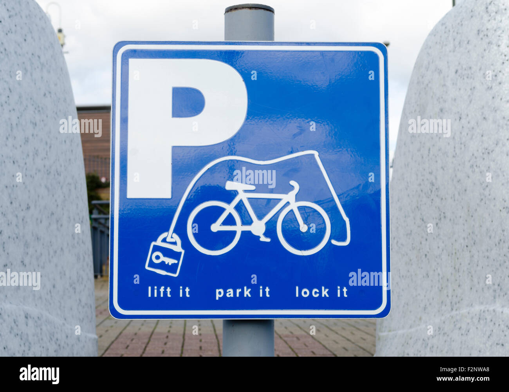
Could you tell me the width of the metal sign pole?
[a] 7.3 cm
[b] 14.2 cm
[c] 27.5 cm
[a] 7.3 cm

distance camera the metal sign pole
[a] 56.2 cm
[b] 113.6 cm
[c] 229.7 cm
[b] 113.6 cm

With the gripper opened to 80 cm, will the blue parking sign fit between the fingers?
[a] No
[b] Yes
[b] Yes

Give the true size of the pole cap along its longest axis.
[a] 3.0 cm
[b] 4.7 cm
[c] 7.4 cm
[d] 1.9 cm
[c] 7.4 cm

